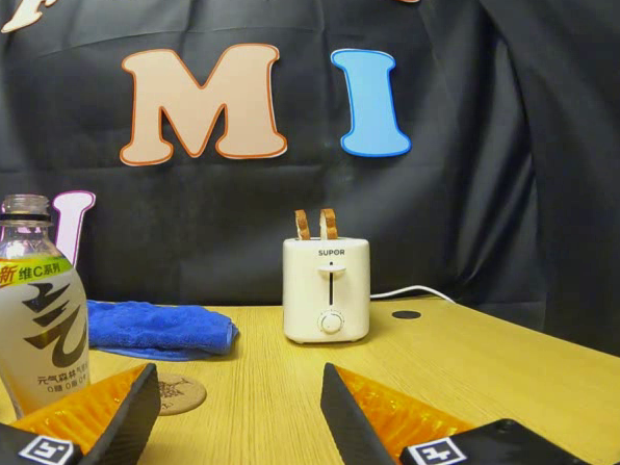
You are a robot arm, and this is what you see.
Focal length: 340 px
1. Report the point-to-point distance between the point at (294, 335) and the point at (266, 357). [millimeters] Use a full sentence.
The Euclidean distance from the point at (294, 335) to the point at (266, 357) measures 56 millimeters.
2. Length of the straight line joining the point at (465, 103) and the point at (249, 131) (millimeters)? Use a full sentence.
The segment joining the point at (465, 103) and the point at (249, 131) has a length of 511 millimeters.
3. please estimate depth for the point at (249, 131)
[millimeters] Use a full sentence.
The photo places the point at (249, 131) at a depth of 667 millimeters.
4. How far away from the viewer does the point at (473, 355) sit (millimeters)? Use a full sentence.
Judging by eye, the point at (473, 355) is 362 millimeters from the camera.
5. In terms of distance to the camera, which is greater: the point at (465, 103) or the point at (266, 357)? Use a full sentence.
Comparing the point at (465, 103) with the point at (266, 357), the object at greater depth is the point at (465, 103).
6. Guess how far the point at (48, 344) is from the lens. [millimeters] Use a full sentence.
From where the picture was taken, the point at (48, 344) is about 118 millimeters away.
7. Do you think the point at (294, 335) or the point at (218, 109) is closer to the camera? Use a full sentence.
Between the point at (294, 335) and the point at (218, 109), the one more in the foreground is the point at (294, 335).
